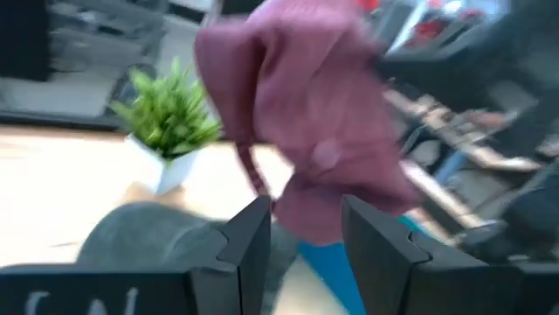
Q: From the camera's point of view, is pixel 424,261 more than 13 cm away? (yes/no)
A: no
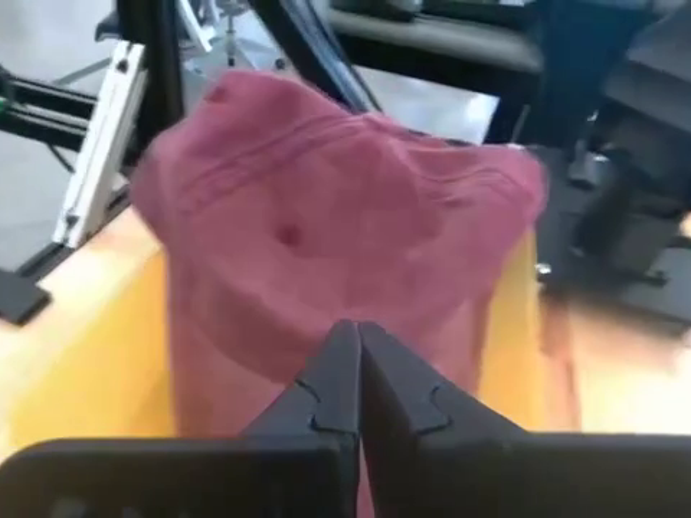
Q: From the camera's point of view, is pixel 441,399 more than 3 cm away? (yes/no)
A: yes
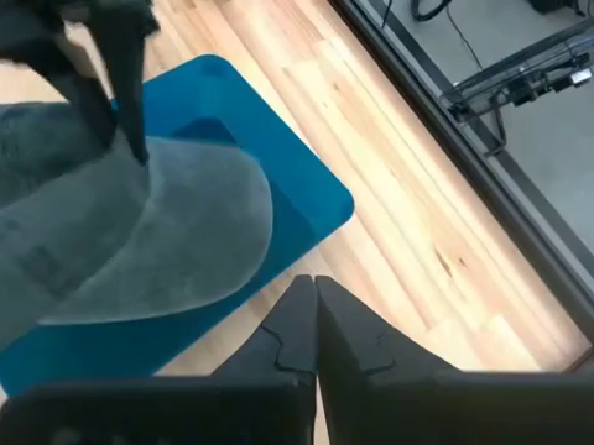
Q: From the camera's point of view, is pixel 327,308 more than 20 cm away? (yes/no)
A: no
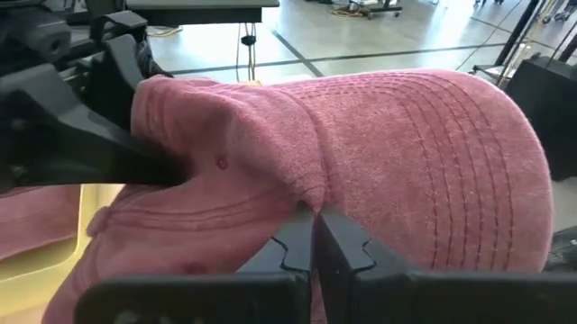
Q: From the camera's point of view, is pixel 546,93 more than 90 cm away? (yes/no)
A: yes
